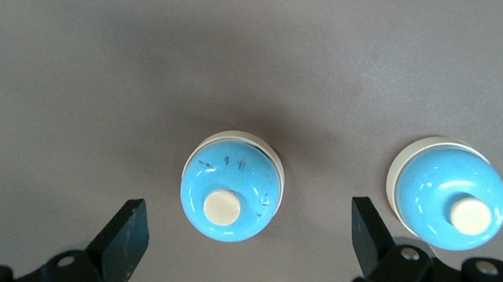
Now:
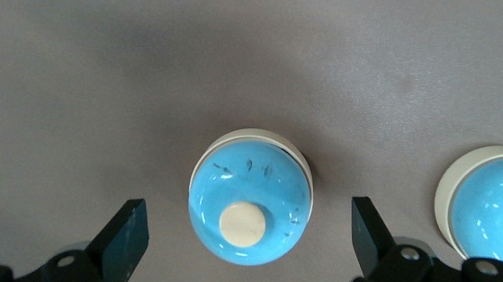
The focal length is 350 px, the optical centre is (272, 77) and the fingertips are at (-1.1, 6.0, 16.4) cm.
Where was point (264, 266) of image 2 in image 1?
[243, 241]
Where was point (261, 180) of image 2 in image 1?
[236, 172]
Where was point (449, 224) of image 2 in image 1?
[395, 201]
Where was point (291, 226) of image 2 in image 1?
[263, 208]
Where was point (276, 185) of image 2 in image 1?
[249, 176]
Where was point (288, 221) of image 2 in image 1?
[260, 204]
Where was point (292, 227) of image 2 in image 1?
[264, 209]
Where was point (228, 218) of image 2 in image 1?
[210, 203]
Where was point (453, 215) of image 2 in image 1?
[397, 194]
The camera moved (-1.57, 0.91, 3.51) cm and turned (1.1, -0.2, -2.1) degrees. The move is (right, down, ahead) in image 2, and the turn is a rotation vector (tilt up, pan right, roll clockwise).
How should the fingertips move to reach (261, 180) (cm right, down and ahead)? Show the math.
Match in image 1: (236, 172)
Lens distortion: small
Corrected for the turn = (236, 172) rotated by (-1.1, 0.2, 2.1) degrees = (233, 178)
Disparity in x = 233 - 261 = -28 px
Pixels from centre = 233 - 272 = -39 px
Depth = (focal length * move right - pixels from centre * move ahead) / disparity = (350 * (-1.57) - (-39) * 3.51) / (-28) = (-549.5 - (-136.89)) / (-28) = -412.61 / (-28) = 14.7 cm
Right of the camera = (x - centre x) * depth / focal length = (261 - 272) * 14.7 / 350 = -0.5 cm
Down from the camera = (y - centre y) * depth / focal length = (180 - 77) * 14.7 / 350 = 4.3 cm
From the fingertips = (right, down, depth) - fingertips = (-0.5, 4.3, 14.7) - (-1.1, 6.0, 16.4) = (0.6, -1.7, -1.7) cm
Between the fingers? maybe
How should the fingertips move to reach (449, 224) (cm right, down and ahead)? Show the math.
Match in image 1: (395, 201)
Lens distortion: small
Corrected for the turn = (395, 201) rotated by (-1.1, 0.2, 2.1) degrees = (392, 213)
Disparity in x = 392 - 449 = -57 px
Pixels from centre = 392 - 272 = 120 px
Depth = (focal length * move right - pixels from centre * move ahead) / disparity = (350 * (-1.57) - 120 * 3.51) / (-57) = (-549.5 - 421.2) / (-57) = -970.7 / (-57) = 17.0 cm
Right of the camera: about 8.7 cm
Down from the camera: about 7.3 cm
From the fingertips = (right, down, depth) - fingertips = (8.7, 7.3, 17.0) - (-1.1, 6.0, 16.4) = (9.8, 1.3, 0.6) cm
Between the fingers? no
